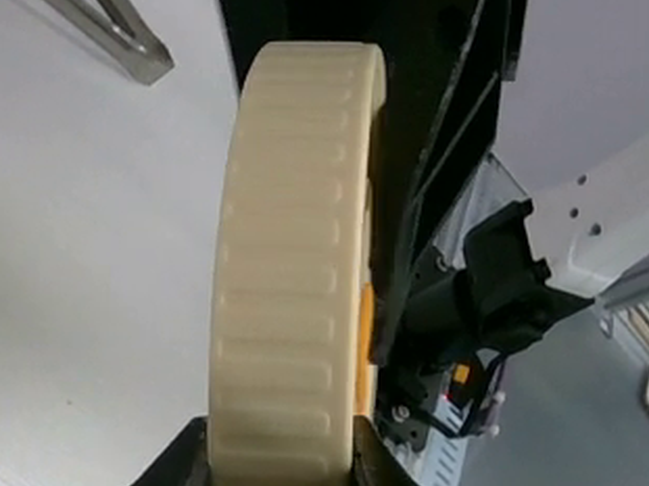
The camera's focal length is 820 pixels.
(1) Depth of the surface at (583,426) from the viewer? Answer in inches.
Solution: Looks like 31.8 in.
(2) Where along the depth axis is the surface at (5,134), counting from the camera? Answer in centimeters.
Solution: The depth is 45.8 cm.
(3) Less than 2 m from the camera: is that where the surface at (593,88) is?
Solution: yes
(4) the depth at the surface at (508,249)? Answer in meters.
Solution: Depth: 0.559 m.
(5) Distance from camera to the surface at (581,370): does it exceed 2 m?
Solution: no
